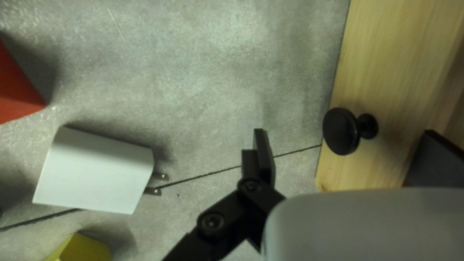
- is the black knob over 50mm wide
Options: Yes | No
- No
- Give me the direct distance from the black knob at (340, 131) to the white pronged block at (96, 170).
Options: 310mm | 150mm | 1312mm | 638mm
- 150mm
